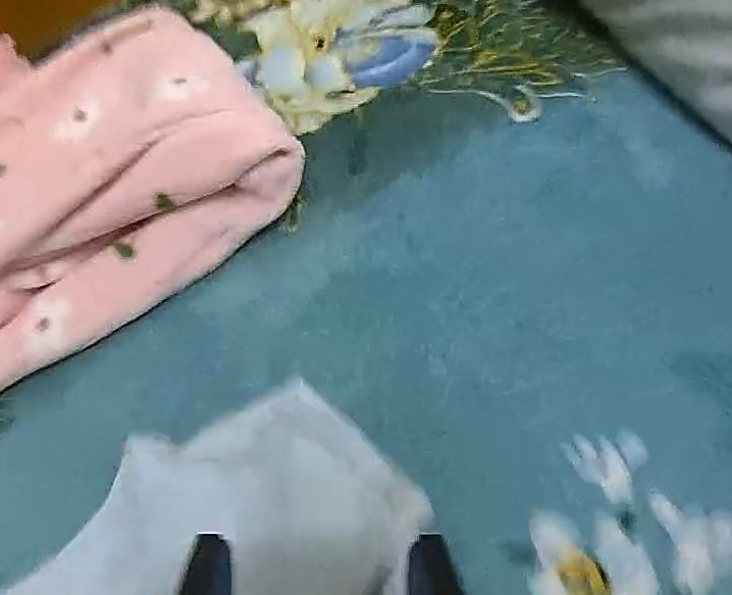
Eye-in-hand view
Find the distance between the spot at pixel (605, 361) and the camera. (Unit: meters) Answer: 0.269 meters
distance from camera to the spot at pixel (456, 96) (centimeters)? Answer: 40.0 centimeters
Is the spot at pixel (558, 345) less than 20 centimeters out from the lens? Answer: no
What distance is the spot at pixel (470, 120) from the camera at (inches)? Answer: 15.1 inches
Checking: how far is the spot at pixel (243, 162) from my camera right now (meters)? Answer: 0.339 meters
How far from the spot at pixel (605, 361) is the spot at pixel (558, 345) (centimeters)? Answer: 2.4 centimeters
